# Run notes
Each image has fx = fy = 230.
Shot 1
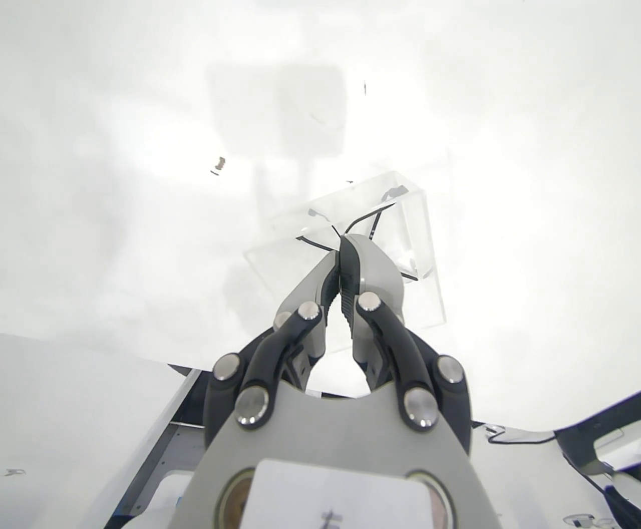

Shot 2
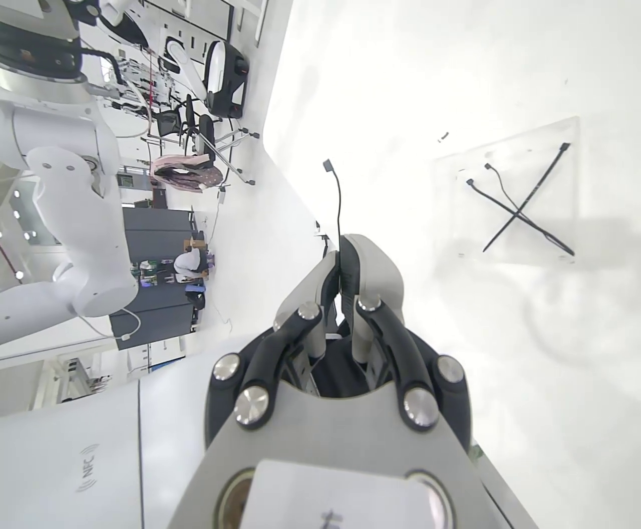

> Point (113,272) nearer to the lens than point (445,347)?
no
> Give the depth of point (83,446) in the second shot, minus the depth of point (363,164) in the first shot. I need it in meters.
0.104 meters
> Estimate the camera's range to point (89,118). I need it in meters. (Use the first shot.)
about 0.117 meters
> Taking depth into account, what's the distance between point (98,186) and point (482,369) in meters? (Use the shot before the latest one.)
about 0.367 meters
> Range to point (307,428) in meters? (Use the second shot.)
about 0.054 meters
